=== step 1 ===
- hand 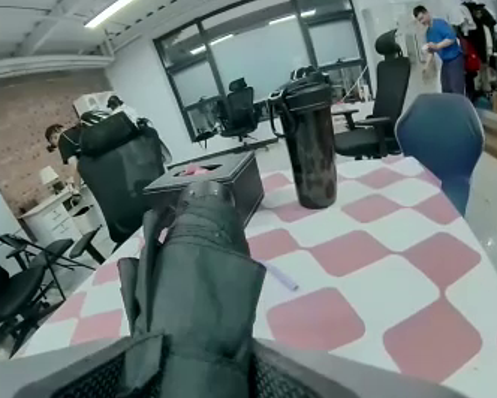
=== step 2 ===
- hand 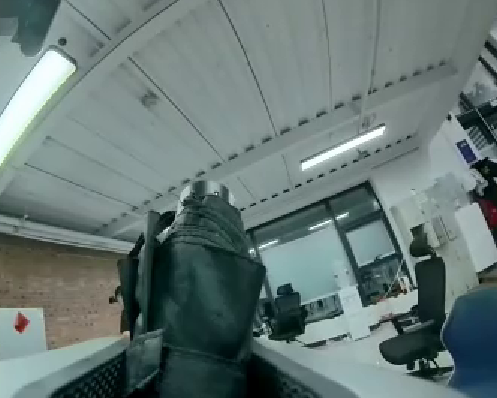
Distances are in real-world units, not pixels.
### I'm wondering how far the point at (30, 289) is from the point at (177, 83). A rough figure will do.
Roughly 10 ft

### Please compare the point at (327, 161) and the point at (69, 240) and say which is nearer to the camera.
The point at (69, 240)

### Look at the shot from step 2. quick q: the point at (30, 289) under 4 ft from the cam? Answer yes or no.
No

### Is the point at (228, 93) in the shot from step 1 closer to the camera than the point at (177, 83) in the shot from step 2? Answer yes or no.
No

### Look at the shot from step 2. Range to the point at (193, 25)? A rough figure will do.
Roughly 5 ft

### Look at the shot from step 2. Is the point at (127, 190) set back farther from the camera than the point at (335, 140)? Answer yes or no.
No

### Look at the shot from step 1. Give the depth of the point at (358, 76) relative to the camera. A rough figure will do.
Roughly 13 ft

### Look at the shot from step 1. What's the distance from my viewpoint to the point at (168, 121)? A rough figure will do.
Roughly 14 ft

